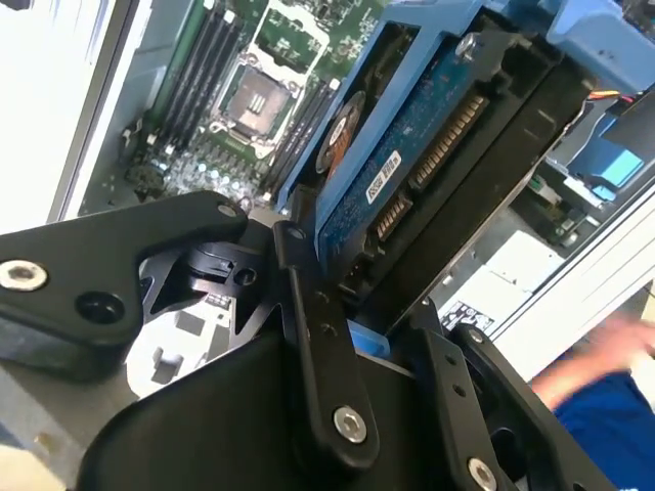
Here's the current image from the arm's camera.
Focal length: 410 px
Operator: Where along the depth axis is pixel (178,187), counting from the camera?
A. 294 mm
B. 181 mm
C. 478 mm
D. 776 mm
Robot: C. 478 mm
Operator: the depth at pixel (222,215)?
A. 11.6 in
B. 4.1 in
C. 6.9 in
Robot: B. 4.1 in
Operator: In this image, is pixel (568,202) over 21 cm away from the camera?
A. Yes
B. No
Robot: A. Yes
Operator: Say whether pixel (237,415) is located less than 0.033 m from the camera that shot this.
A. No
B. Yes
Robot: A. No
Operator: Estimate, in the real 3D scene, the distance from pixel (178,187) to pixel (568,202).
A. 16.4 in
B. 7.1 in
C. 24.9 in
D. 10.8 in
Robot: A. 16.4 in
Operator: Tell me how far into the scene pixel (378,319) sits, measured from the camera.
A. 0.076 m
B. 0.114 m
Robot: B. 0.114 m
